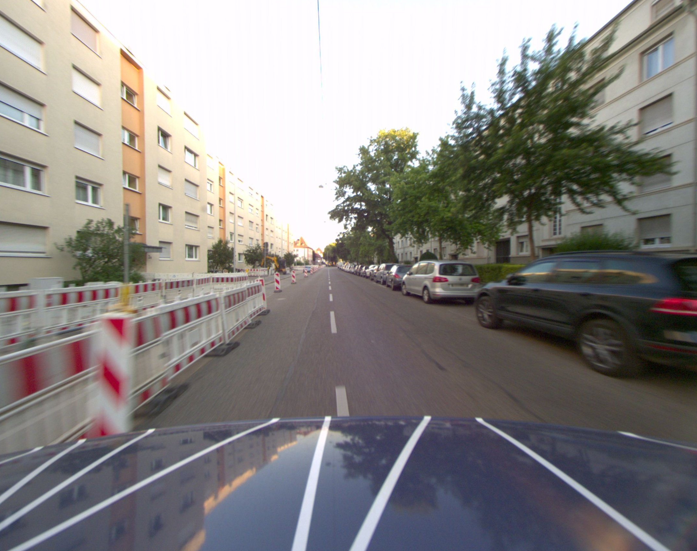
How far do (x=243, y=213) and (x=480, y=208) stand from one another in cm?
3772

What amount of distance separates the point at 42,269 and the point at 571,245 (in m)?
25.6

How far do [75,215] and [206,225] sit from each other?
13644mm

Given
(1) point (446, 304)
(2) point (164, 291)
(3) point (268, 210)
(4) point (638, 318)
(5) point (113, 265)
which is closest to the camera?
(4) point (638, 318)

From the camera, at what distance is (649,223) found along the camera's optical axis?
1695 centimetres

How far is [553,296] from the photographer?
515 cm

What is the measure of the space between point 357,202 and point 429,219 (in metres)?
20.2

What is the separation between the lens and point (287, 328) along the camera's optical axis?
7905mm

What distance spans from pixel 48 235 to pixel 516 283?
18232 millimetres

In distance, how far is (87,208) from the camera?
47.1ft

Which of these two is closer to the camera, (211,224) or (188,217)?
(188,217)

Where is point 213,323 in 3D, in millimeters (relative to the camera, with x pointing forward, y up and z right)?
(5216, -868, -2493)

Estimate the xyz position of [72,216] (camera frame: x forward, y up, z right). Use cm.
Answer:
(1349, 292, -1366)

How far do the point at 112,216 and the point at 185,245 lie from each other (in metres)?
7.62

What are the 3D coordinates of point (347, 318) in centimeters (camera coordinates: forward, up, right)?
(913, -131, -8)

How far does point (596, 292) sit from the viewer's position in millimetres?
4466

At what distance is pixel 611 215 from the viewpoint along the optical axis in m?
18.8

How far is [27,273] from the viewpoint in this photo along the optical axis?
453 inches

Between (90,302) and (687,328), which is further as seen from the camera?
(90,302)

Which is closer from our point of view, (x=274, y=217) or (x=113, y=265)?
(x=113, y=265)

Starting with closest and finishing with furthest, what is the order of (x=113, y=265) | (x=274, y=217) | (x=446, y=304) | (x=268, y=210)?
(x=446, y=304)
(x=113, y=265)
(x=268, y=210)
(x=274, y=217)

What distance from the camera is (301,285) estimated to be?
987 inches

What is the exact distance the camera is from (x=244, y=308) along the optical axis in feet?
24.2
